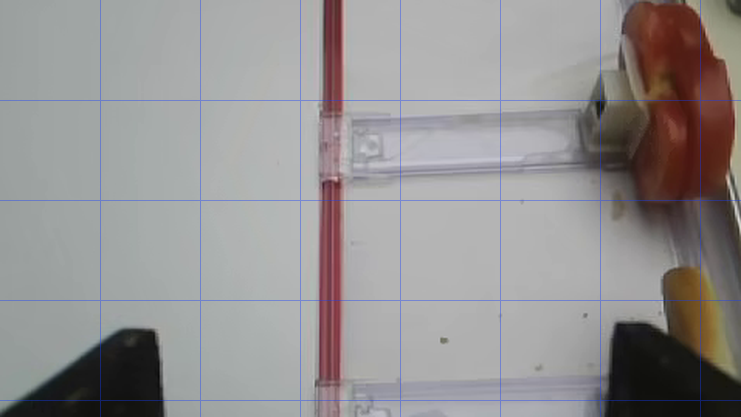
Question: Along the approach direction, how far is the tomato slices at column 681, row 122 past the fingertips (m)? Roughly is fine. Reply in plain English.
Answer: Only counting the approach direction, the tomato slices at column 681, row 122 is forward of the fingertip plane by 0.20 metres.

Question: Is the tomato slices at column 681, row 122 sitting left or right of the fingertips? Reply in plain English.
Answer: To grasp the tomato slices at column 681, row 122, the jaws have to slide right.

